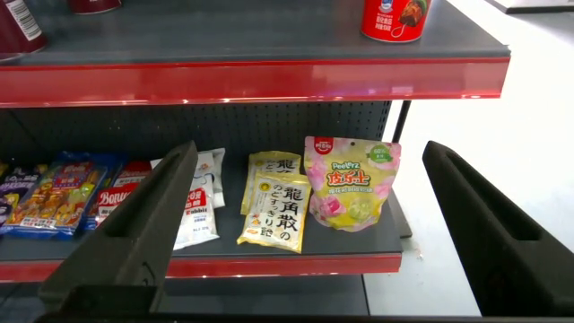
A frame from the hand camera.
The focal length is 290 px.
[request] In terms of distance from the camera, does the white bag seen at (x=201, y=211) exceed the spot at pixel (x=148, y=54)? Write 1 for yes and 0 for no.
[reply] 1
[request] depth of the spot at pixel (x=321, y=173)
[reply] 56.8 cm
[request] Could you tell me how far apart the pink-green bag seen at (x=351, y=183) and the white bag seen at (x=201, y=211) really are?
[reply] 32.0 cm
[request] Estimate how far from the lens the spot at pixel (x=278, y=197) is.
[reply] 66.7 cm
